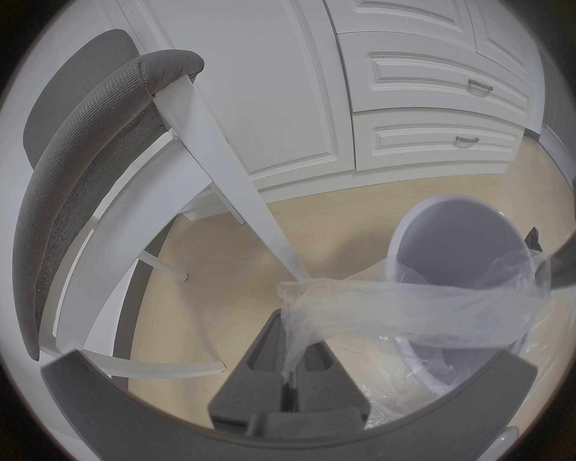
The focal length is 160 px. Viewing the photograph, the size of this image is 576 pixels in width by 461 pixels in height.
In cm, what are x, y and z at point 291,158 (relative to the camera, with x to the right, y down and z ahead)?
(1.2, -21.4, 43.3)

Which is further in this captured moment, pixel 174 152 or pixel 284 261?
pixel 284 261

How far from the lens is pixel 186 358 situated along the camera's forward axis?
1.146 feet

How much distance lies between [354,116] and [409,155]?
21.9cm

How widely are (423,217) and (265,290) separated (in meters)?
0.388

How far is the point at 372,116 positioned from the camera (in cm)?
29.9

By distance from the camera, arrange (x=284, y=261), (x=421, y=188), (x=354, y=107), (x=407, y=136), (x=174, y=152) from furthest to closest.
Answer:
(x=421, y=188), (x=407, y=136), (x=354, y=107), (x=284, y=261), (x=174, y=152)

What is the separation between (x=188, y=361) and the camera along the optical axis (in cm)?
34.4

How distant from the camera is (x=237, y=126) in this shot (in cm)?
35.4

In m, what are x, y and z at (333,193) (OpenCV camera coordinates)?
(0.162, -0.135, 0.533)

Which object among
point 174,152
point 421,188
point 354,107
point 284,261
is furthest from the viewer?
point 421,188

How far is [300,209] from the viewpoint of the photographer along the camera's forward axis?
0.542m

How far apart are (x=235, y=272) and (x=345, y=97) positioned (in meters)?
0.571

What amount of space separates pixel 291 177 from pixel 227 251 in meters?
0.340

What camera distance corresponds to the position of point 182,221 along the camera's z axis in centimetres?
78.9

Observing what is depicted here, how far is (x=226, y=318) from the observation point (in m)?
0.397

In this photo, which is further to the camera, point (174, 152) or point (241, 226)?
point (241, 226)

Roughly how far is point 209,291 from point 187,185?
0.482 metres

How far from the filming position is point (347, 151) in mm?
395

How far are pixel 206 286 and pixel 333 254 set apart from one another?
0.431 meters

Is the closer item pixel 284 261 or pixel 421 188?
pixel 284 261

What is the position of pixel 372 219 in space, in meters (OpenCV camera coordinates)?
(0.252, -0.036, 0.427)

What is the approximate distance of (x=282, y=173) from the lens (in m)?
0.476
